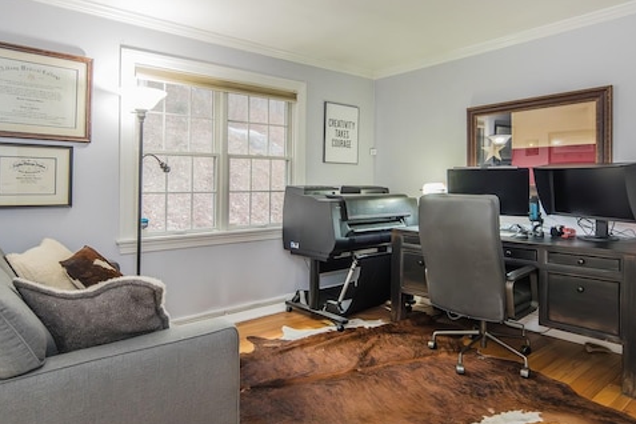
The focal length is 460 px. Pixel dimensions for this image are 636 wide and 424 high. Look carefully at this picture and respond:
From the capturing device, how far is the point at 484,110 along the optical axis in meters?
4.00

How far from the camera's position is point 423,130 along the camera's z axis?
4557 mm

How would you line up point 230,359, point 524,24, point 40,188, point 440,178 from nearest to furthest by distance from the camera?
point 230,359, point 40,188, point 524,24, point 440,178

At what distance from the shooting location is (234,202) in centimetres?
406

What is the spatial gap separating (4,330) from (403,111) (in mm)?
4140

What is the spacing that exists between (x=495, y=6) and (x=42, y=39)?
118 inches

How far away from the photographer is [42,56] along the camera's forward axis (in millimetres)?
3000

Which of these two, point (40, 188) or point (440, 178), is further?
point (440, 178)

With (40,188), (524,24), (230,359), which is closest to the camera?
(230,359)

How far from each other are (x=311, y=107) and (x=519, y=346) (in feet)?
9.08

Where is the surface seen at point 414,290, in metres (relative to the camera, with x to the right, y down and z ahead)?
(0.78, 0.64, 3.74)

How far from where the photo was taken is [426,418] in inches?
90.5

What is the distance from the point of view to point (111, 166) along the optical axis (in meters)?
3.32

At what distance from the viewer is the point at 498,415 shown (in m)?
2.33

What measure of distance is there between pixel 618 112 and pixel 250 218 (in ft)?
9.60

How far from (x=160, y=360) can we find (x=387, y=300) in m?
3.13

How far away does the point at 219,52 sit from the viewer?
12.7 feet

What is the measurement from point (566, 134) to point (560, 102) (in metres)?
0.25

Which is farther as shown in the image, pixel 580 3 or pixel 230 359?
pixel 580 3

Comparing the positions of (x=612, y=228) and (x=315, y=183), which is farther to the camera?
(x=315, y=183)

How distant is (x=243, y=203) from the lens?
4.12 m

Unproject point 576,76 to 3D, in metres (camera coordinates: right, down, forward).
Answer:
(1.90, -0.99, 3.47)

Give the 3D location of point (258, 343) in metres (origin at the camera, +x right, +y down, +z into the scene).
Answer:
(-0.44, 0.96, 3.34)
